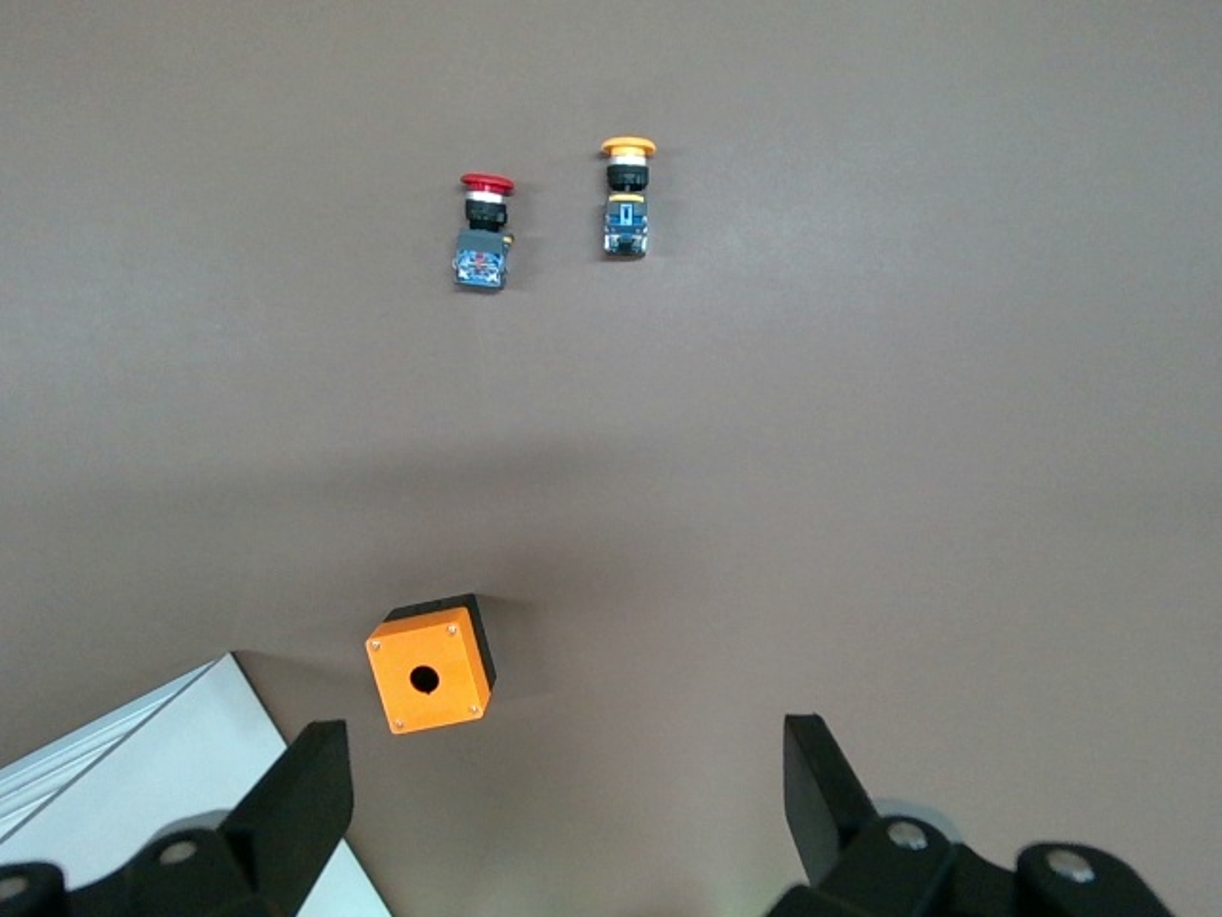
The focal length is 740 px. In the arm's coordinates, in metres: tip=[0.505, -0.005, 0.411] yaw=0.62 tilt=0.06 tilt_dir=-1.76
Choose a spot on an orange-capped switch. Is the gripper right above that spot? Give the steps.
Orange-capped switch: pixel (434, 673)
Spot straight below the gripper: (618, 455)
Offset right in the image ~ -0.139 m
Offset up in the image ~ -0.158 m
Image right, in the arm's axes = (cos(yaw), sin(yaw)) = (cos(0.62), sin(0.62)) = (0.814, 0.581)
Image up, in the arm's axes = (-sin(yaw), cos(yaw)) = (-0.581, 0.814)
Move = offset right * image right + offset up * image up = -0.139 * (0.814, 0.581) + (-0.158) * (-0.581, 0.814) = (-0.021, -0.209) m
Target = tip + move = (0.505, -0.005) + (-0.021, -0.209) = (0.484, -0.214) m
Distance to move = sqrt((-0.021)**2 + (-0.209)**2) = 0.210 m
Lined up (within 0.02 m)? 0.210 >= 0.02, so no
